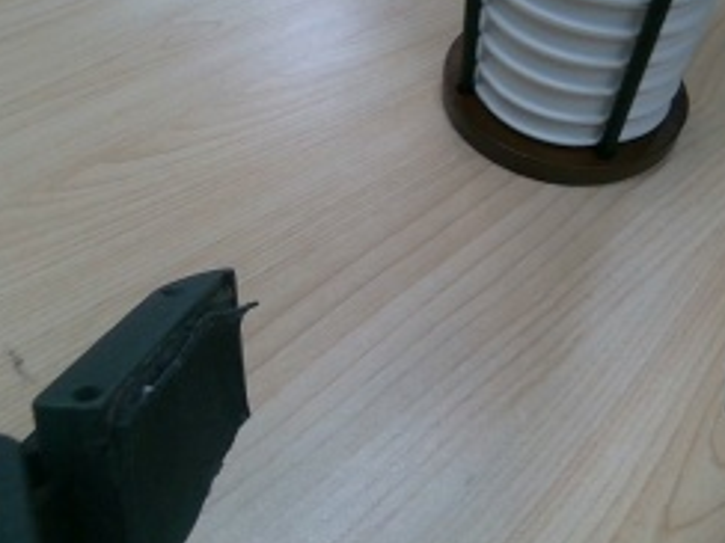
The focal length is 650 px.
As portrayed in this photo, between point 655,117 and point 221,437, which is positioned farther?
point 655,117

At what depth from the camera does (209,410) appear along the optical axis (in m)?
0.088

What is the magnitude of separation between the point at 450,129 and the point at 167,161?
116 mm

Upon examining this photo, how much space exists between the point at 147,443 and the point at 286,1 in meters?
0.297

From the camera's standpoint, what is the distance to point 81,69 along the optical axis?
0.971ft

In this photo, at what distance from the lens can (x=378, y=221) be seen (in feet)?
0.800

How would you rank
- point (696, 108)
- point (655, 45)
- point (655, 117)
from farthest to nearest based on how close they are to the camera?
point (696, 108), point (655, 117), point (655, 45)

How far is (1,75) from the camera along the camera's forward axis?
0.293m

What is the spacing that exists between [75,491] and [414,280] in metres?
0.167

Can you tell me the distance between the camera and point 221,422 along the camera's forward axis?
0.301 feet

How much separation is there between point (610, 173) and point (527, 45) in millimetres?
62

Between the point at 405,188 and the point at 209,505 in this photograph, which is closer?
the point at 209,505

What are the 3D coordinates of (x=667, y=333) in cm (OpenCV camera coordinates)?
(10.5, 2.2, 21.3)

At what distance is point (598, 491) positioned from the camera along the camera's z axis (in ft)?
0.605

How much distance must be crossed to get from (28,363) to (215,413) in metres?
0.151

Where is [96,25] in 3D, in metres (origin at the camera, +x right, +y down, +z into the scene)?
(-0.124, -0.116, 0.314)

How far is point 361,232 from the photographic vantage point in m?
0.241

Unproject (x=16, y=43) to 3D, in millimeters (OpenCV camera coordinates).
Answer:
(-157, -105, 307)

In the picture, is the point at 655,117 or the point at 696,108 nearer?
the point at 655,117

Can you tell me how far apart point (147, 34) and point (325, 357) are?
0.192m

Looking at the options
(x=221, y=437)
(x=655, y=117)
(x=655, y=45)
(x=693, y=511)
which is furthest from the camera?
(x=655, y=117)

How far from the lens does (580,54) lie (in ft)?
0.714

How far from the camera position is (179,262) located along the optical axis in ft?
0.770
